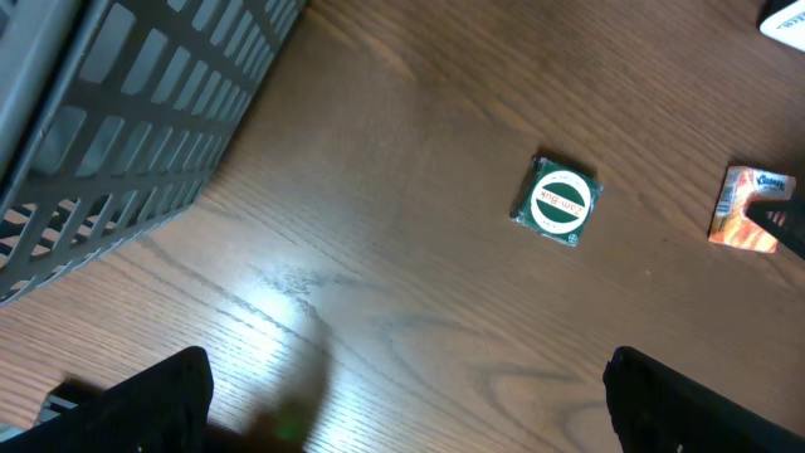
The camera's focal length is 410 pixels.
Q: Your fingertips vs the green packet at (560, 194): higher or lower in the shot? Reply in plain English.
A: In the shot, the fingertips appear lower than the green packet at (560, 194).
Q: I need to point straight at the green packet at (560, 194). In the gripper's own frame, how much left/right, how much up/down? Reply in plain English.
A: In the gripper's own frame, pointing the fingers straight at the green packet at (560, 194) calls for a shift of 0.137 m right and 0.060 m down.
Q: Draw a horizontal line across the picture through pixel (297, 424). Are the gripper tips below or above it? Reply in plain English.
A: In the picture, the gripper tips are above pixel (297, 424).
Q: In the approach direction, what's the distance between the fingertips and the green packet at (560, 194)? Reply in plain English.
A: To be level with the green packet at (560, 194), the gripper must still advance 0.266 m.
